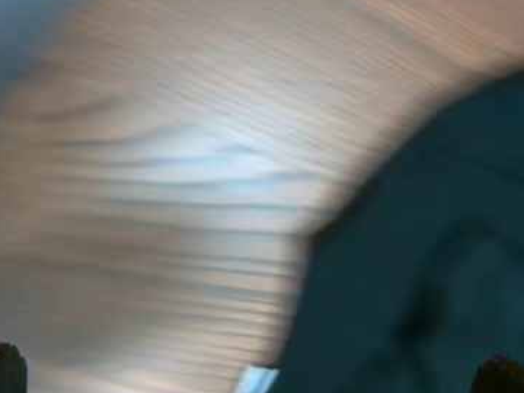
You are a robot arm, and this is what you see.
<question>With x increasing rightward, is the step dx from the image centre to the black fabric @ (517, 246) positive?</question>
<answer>Yes</answer>
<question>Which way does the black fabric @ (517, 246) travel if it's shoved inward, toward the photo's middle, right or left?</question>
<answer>Left</answer>
